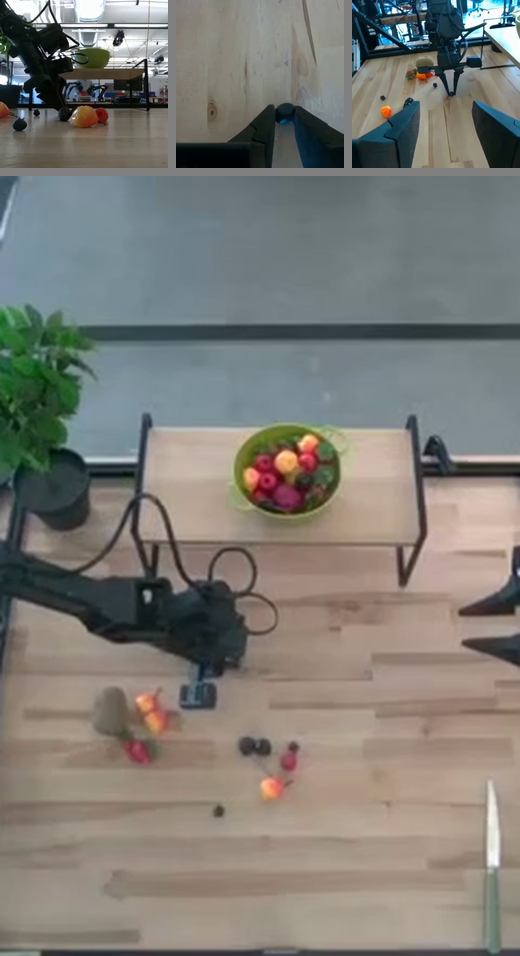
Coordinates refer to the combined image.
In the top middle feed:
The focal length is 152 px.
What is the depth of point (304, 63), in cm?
11.8
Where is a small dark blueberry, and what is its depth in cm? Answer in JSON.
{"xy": [284, 113], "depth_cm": 10.1}
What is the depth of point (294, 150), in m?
0.105
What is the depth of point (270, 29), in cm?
12.7
